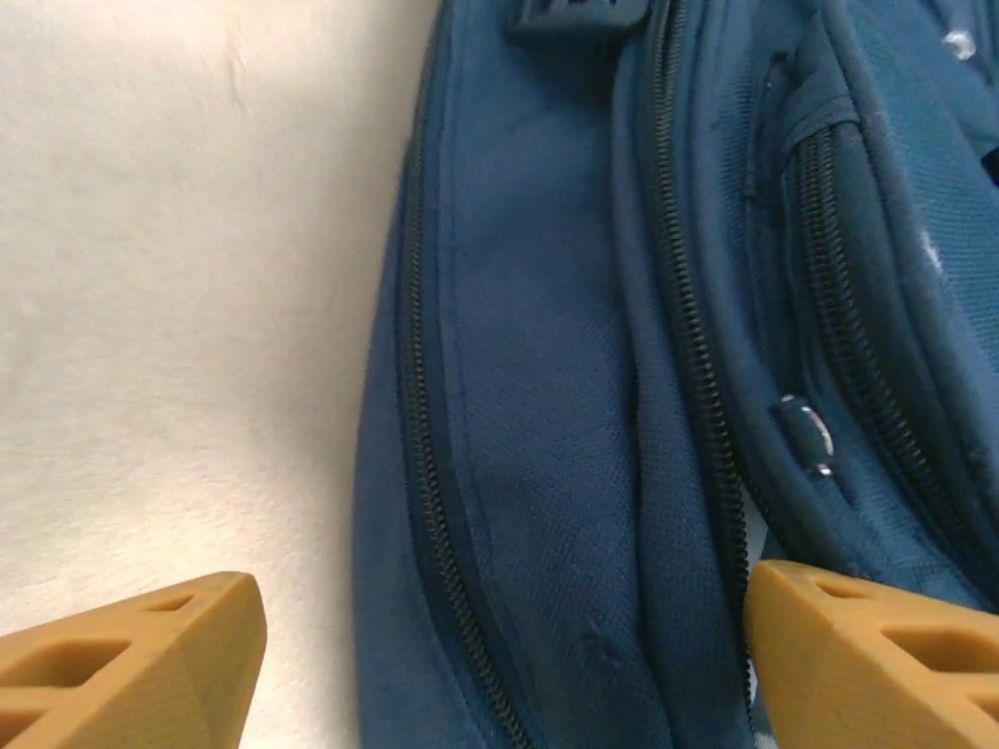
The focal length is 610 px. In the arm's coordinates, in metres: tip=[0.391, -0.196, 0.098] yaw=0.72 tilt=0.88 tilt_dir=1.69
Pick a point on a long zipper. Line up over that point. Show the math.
Long zipper: pixel (430, 468)
Spot straight below the gripper: (445, 589)
Gap right in the image ≈ -0.003 m
Gap up in the image ≈ 0.020 m
Image right, in the arm's axes = (cos(yaw), sin(yaw)) = (cos(0.72), sin(0.72)) = (0.752, 0.659)
Image up, in the arm's axes = (-sin(yaw), cos(yaw)) = (-0.659, 0.752)
Move = gap right × image right + gap up × image up = -0.003 × (0.752, 0.659) + 0.020 × (-0.659, 0.752) = (-0.015, 0.013) m
Target = tip + move = (0.391, -0.196) + (-0.015, 0.013) = (0.376, -0.183) m
Length of the move = √((-0.015)² + 0.013²) = 0.01985 m
Lined up already (within 0.02 m)? 0.01985 < 0.02, so yes
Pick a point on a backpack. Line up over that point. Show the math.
Backpack: pixel (547, 390)
Spot straight below the gripper: (445, 589)
Gap right in the image ≈ 0.012 m
Gap up in the image ≈ 0.035 m
Image right, in the arm's axes = (cos(yaw), sin(yaw)) = (cos(0.72), sin(0.72)) = (0.752, 0.659)
Image up, in the arm's axes = (-sin(yaw), cos(yaw)) = (-0.659, 0.752)
Move = gap right × image right + gap up × image up = 0.012 × (0.752, 0.659) + 0.035 × (-0.659, 0.752) = (-0.014, 0.034) m
Target = tip + move = (0.391, -0.196) + (-0.014, 0.034) = (0.377, -0.162) m
Length of the move = √((-0.014)² + 0.034²) = 0.037 m
Lined up already (within 0.02 m)? 0.037 ≥ 0.02, so no
